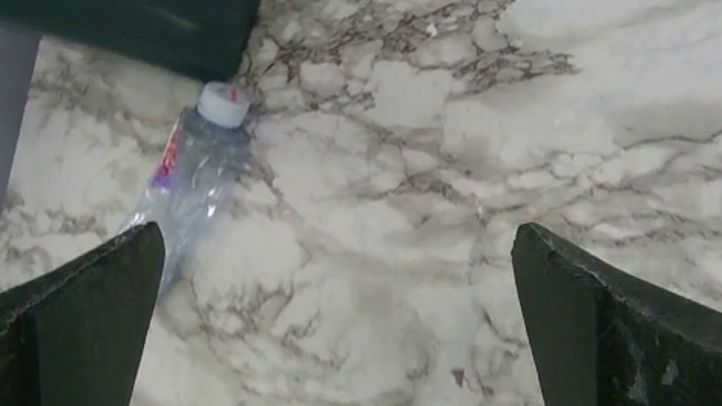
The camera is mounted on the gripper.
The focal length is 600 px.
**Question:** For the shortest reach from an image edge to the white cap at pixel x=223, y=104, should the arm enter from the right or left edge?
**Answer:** left

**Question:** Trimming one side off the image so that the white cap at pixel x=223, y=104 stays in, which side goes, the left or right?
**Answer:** right

